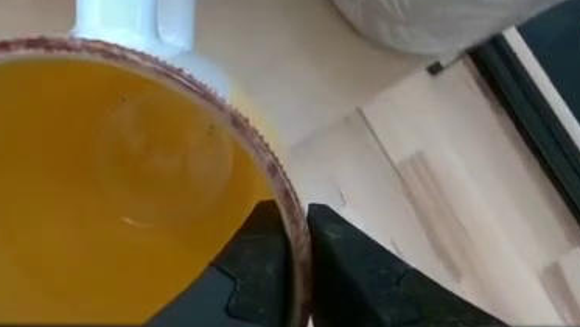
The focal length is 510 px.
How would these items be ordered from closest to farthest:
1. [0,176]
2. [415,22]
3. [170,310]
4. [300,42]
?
[170,310] < [0,176] < [415,22] < [300,42]

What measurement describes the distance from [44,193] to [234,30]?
109mm

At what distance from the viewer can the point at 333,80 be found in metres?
0.21

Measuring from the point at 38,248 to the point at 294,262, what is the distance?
0.249ft

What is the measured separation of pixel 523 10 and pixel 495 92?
0.23 meters

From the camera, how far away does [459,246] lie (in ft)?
1.21

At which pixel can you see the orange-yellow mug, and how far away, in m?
(62,206), 0.131 m

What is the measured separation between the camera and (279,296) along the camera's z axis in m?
0.07

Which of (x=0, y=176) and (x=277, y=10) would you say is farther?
(x=277, y=10)

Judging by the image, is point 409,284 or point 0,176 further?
point 0,176

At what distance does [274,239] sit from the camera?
8.6 centimetres

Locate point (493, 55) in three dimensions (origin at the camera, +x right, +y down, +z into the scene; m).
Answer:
(0.147, -0.079, 0.377)

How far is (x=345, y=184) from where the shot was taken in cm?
36.0

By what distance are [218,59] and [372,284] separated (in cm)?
15.2

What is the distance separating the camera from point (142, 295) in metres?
0.13

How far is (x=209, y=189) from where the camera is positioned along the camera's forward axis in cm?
13.9

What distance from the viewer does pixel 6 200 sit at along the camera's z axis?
0.12 m

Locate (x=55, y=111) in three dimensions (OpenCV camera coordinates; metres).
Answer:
(-0.058, -0.013, 0.119)
